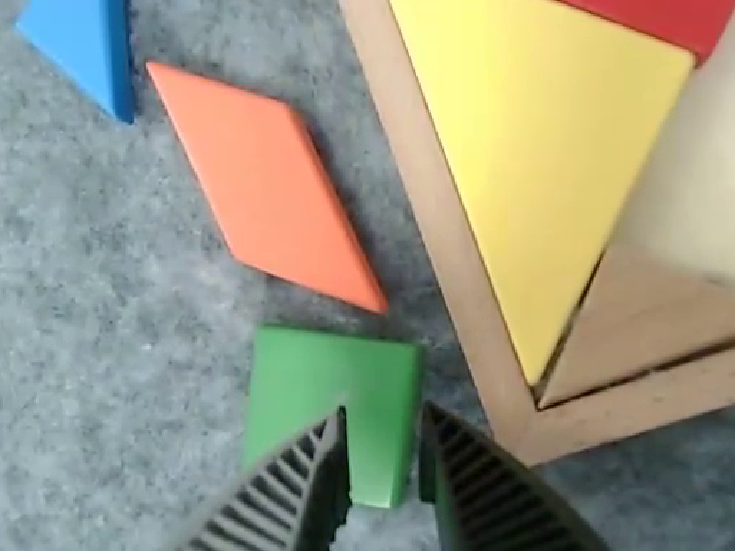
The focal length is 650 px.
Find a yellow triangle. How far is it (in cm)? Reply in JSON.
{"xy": [551, 99], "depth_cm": 12.6}
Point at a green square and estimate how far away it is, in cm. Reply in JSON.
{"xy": [306, 373], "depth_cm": 13.6}
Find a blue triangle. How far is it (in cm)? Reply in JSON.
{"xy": [82, 35], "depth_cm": 14.4}
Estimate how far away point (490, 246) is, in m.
0.129
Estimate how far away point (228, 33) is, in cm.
14.7
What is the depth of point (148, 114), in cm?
15.1
